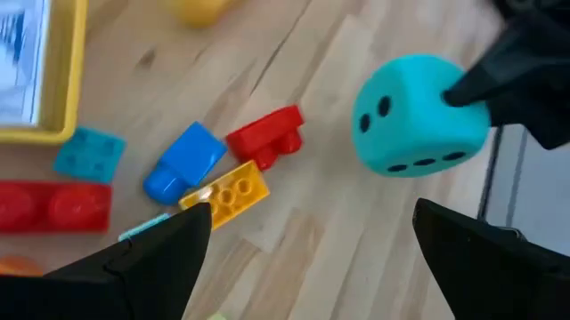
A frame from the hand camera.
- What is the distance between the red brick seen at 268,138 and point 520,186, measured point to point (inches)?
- 105.3 inches
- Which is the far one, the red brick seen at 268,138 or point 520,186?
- Point 520,186
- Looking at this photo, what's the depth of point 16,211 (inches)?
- 6.0 inches
